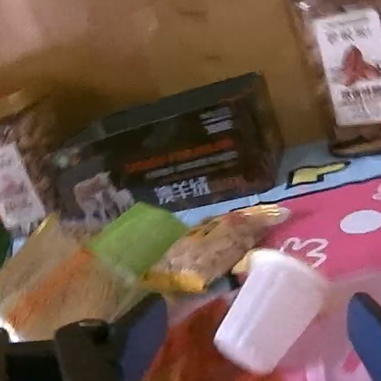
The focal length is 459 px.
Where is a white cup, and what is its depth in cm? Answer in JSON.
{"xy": [269, 316], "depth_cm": 19.0}
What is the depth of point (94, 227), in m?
0.418
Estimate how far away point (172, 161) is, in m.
0.380
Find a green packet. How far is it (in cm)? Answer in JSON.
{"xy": [139, 240], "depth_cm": 31.6}
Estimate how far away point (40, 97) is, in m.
0.469
